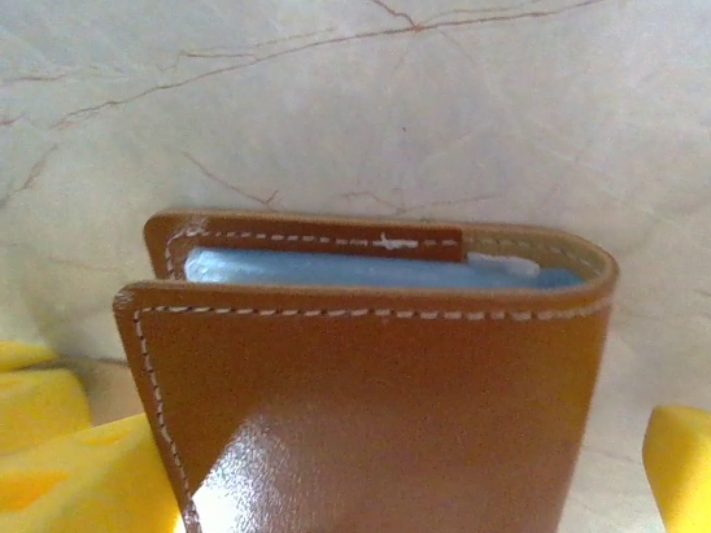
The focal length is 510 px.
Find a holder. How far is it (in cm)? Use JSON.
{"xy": [378, 411], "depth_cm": 7.6}
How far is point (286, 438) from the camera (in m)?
0.079
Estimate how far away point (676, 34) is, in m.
0.069
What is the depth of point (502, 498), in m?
0.085
